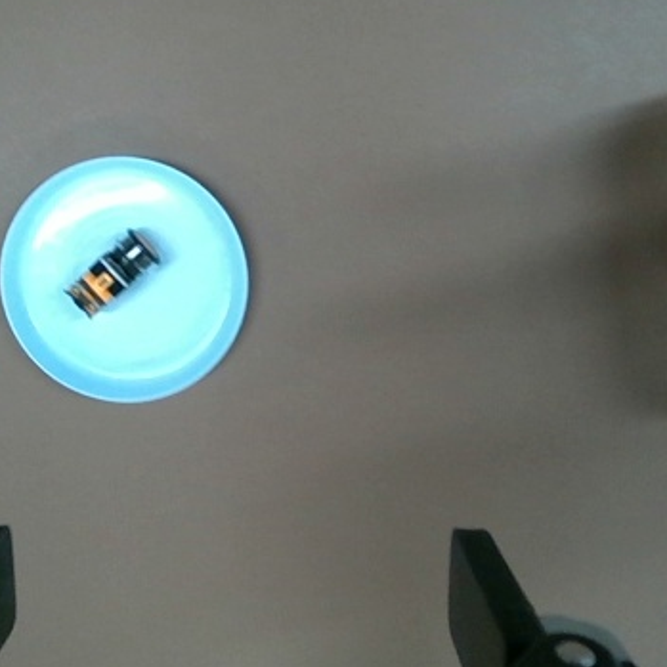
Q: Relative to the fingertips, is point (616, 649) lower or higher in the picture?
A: Lower
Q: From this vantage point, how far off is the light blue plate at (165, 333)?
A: Around 57.0 centimetres
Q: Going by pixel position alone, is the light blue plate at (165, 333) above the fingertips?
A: Yes
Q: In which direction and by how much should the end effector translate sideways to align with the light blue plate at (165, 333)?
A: Left by 7.8 centimetres
